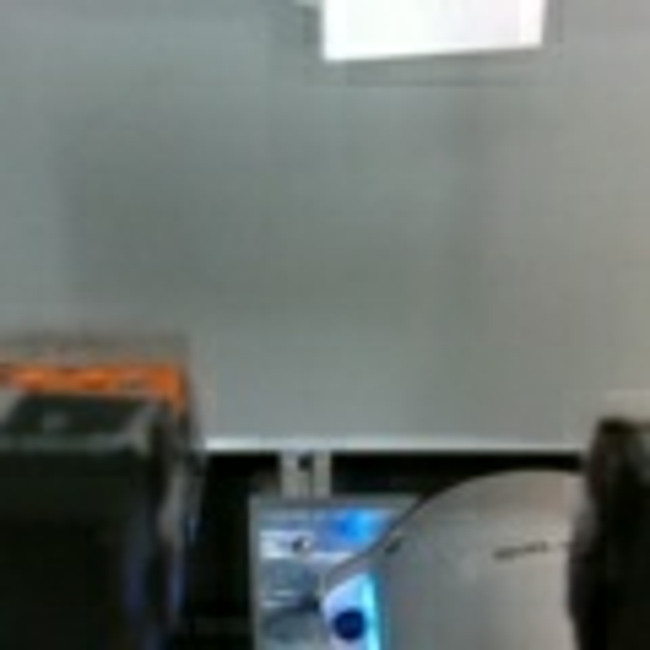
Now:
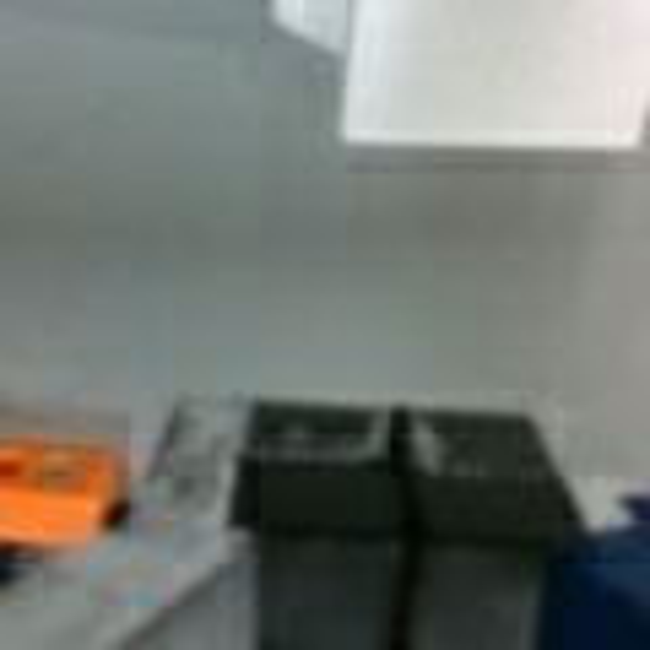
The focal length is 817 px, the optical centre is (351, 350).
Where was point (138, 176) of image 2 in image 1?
[176, 129]
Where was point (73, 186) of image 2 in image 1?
[128, 144]
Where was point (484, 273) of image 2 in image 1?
[451, 176]
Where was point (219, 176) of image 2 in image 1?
[237, 121]
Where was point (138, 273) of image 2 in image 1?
[182, 210]
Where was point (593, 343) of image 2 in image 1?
[545, 225]
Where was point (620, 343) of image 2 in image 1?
[567, 222]
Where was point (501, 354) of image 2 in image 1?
[474, 243]
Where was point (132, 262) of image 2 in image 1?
[177, 201]
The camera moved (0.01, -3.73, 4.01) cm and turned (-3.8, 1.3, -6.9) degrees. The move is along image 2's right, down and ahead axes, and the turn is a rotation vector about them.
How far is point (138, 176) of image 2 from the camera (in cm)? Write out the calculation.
In image 1: (176, 129)
Lens distortion: small
With the camera's turn undone = (176, 129) rotated by (3.8, -1.3, 6.9) degrees = (185, 47)
Parallax in y = 47 - 176 = -129 px
Pixels from centre = 47 - 350 = -303 px
Depth = (focal length * move down - pixels from centre * move ahead) / parallax = (817 * (-3.73) - (-303) * 4.01) / (-129) = (-3047.41 - (-1215.03)) / (-129) = -1832.38 / (-129) = 14.2 cm
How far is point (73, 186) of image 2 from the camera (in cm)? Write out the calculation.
In image 1: (128, 144)
Lens distortion: small
With the camera's turn undone = (128, 144) rotated by (3.8, -1.3, 6.9) degrees = (134, 57)
Parallax in y = 57 - 186 = -129 px
Pixels from centre = 57 - 350 = -293 px
Depth = (focal length * move down - pixels from centre * move ahead) / parallax = (817 * (-3.73) - (-293) * 4.01) / (-129) = (-3047.41 - (-1174.93)) / (-129) = -1872.48 / (-129) = 14.5 cm
